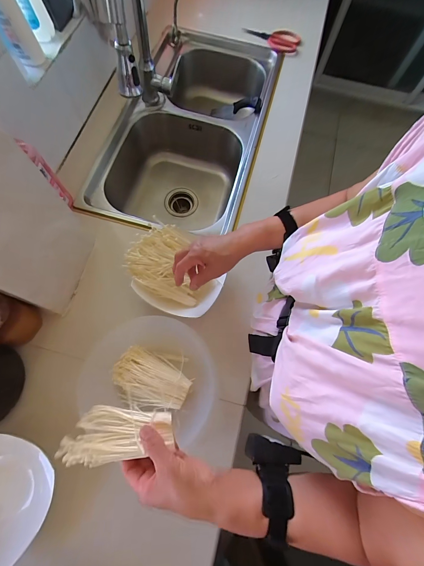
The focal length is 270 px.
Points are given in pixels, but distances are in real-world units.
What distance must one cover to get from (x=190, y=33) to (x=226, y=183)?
0.51m

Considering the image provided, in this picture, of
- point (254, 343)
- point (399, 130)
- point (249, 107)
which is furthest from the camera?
point (399, 130)

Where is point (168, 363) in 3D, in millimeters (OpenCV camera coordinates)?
(-89, 165, 557)

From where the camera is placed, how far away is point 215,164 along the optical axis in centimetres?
93.0

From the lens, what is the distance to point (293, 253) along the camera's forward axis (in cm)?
37.8

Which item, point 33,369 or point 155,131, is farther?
point 155,131

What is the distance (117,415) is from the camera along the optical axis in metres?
0.38

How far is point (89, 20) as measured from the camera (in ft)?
2.27

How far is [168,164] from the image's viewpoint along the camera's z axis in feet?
3.11

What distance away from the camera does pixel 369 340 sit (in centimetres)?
23.7

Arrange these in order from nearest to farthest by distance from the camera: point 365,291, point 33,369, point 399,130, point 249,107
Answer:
point 365,291, point 33,369, point 249,107, point 399,130

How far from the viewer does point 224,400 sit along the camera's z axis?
0.55 m

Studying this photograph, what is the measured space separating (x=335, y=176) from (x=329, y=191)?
97mm

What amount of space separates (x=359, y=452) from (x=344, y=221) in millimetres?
238

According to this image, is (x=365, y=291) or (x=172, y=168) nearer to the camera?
(x=365, y=291)

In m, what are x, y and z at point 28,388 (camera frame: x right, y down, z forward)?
(-0.356, 0.205, 0.529)

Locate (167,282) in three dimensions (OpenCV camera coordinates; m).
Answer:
(-0.093, 0.000, 0.568)

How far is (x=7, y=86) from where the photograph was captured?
587 mm

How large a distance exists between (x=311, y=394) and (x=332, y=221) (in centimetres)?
20.6

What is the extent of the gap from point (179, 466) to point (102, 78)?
0.95m

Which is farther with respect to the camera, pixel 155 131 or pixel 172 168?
pixel 172 168

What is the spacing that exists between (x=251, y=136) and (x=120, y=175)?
1.417 ft

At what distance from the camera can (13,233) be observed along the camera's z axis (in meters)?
0.41
